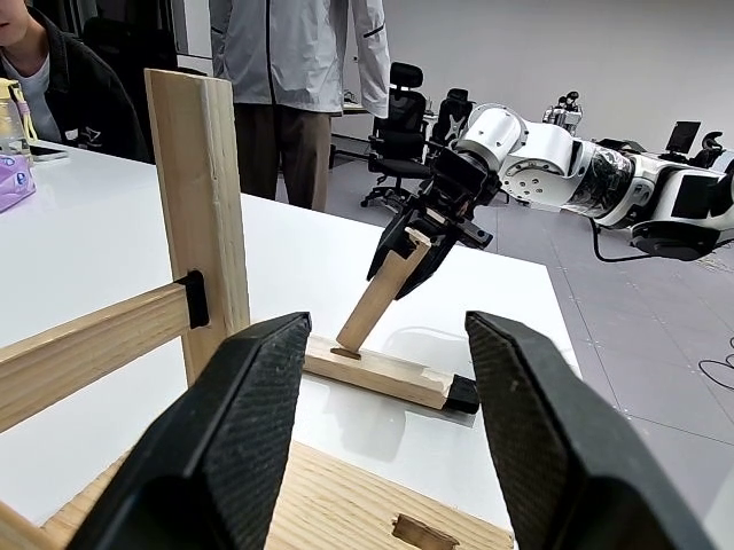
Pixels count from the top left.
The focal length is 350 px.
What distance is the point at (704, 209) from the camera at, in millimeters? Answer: Its depth is about 291 mm.
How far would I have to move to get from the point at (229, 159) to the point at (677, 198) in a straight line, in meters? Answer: Roughly 0.358 m.
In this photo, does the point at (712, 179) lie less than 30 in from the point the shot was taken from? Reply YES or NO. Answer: YES
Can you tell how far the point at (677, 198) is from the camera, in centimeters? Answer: The camera is 30.1 cm from the point at (677, 198).
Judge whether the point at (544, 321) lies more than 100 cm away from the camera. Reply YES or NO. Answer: NO
